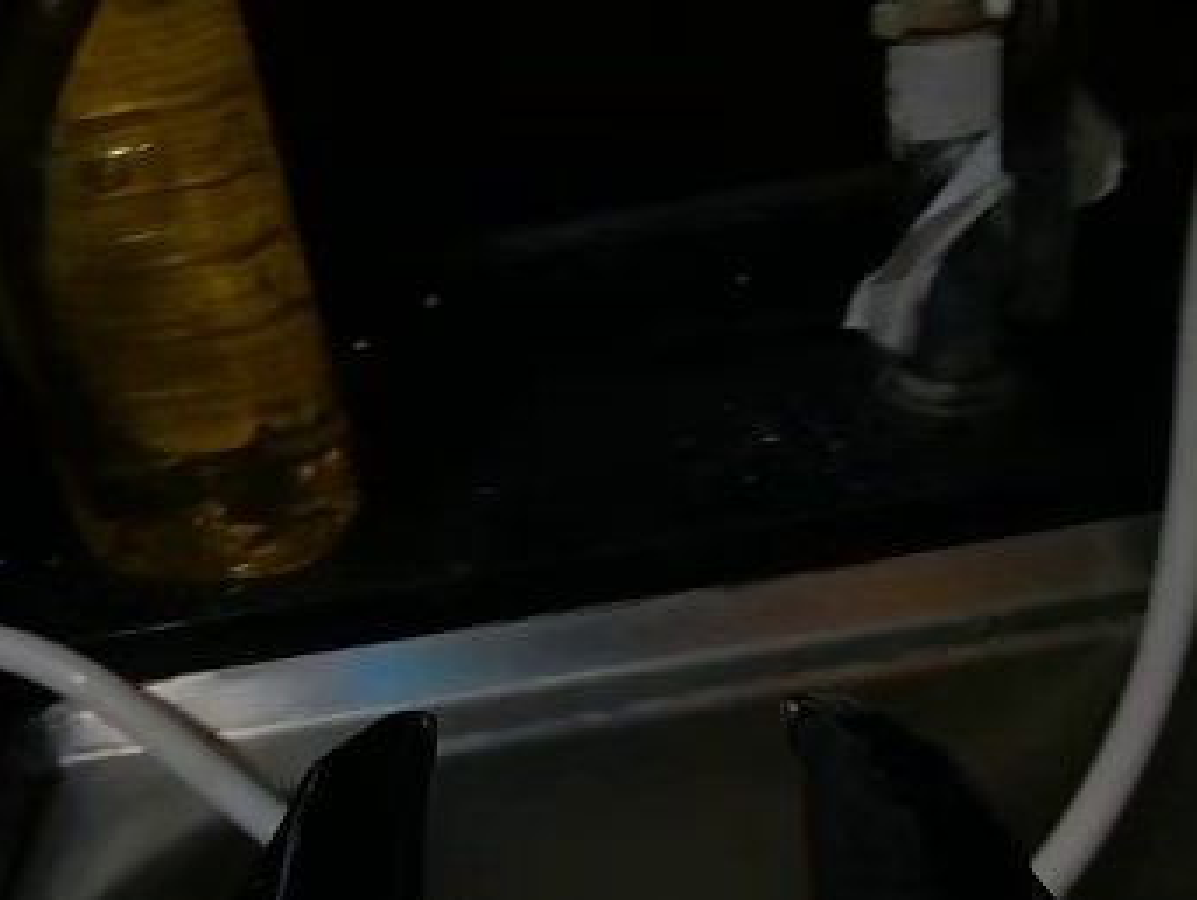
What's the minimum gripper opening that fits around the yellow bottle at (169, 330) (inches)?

2.8 in

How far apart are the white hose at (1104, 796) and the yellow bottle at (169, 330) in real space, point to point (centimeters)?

25.4 cm

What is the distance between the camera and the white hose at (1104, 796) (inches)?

13.2 in

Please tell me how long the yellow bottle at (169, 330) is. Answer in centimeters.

13.9 cm

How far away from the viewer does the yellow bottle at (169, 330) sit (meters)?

0.355 m

